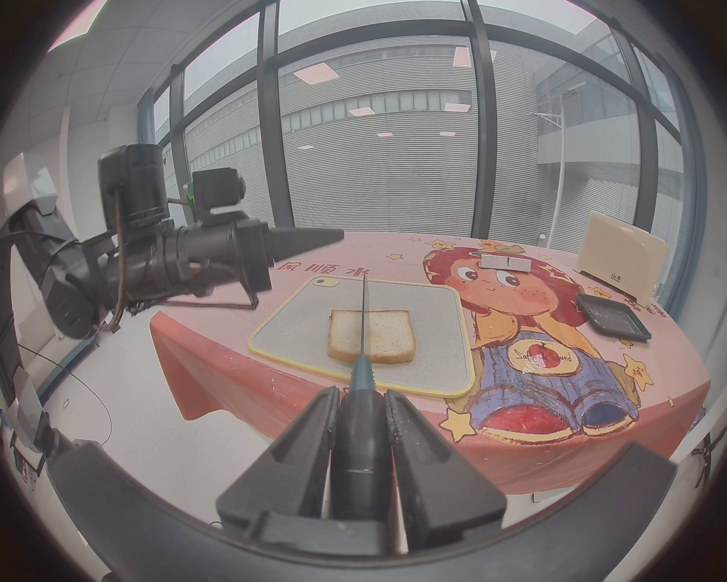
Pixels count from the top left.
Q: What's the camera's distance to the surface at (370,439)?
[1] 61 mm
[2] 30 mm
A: 1
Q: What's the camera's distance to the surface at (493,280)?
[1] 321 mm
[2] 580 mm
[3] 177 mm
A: 1
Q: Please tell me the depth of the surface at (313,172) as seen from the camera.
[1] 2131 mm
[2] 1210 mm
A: 2
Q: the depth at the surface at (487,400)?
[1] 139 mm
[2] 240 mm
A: 1
